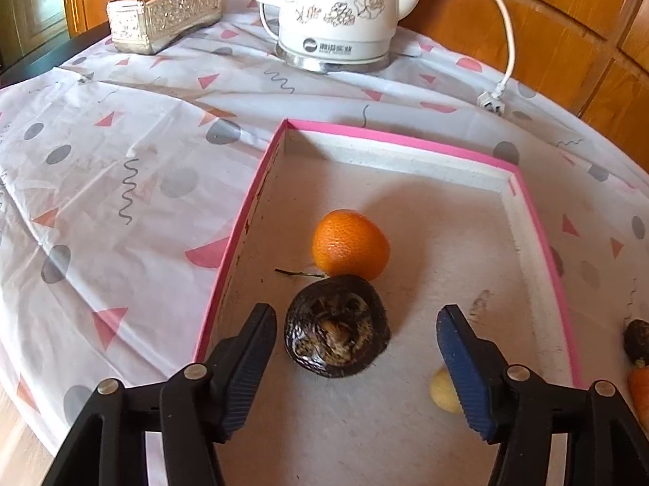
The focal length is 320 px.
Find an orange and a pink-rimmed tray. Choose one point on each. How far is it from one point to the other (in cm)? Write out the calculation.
Orange: pixel (351, 246), depth ≈ 14.5 cm
Pink-rimmed tray: pixel (235, 248), depth ≈ 14.7 cm
Gap in the image plane ≈ 5.7 cm
Depth gap = 14.7 - 14.5 = 0.2 cm
Distance = √(gap in the image plane² + depth gap²) = √(5.7² + 0.2²) = 5.7 cm
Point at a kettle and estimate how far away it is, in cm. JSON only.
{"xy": [338, 17], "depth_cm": 28.0}
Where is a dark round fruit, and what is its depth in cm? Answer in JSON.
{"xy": [336, 333], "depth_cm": 12.2}
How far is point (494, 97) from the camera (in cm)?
31.3
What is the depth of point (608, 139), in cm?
35.9
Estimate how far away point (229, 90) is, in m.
0.277
